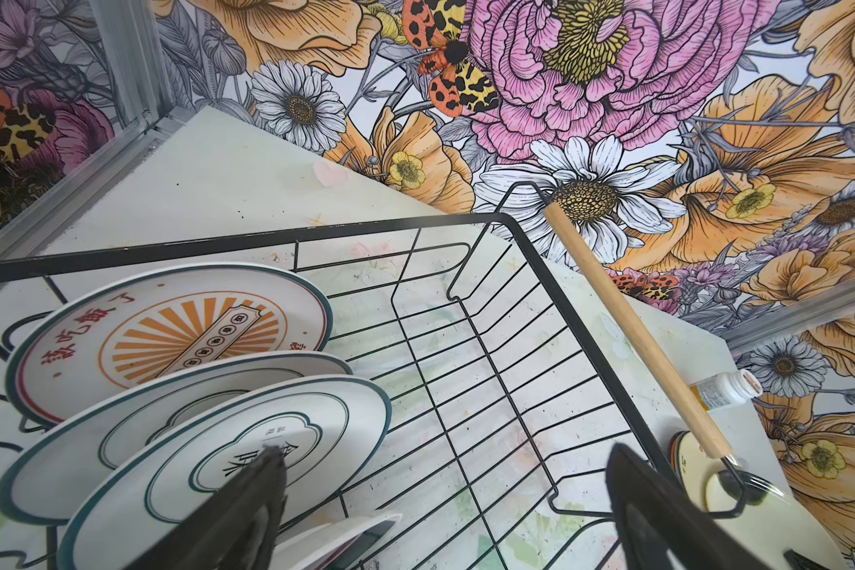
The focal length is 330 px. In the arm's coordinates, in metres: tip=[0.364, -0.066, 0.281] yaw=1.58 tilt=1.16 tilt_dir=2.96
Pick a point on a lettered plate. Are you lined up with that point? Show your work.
Lettered plate: pixel (322, 416)
Where the gripper would land if lowered straight down: (321, 524)
Gap right in the image ≈ -0.026 m
Gap up in the image ≈ 0.053 m
Image right, in the arm's axes = (cos(yaw), sin(yaw)) = (cos(1.58), sin(1.58)) = (-0.009, 1.000)
Image up, in the arm's axes = (-sin(yaw), cos(yaw)) = (-1.000, -0.009)
Move = gap right × image right + gap up × image up = -0.026 × (-0.009, 1.000) + 0.053 × (-1.000, -0.009) = (-0.053, -0.026) m
Goal = tip + move = (0.364, -0.066) + (-0.053, -0.026) = (0.311, -0.092) m
Distance to move = √((-0.053)² + (-0.026)²) = 0.059 m
Lined up (within 0.02 m)? 0.059 ≥ 0.02, so no
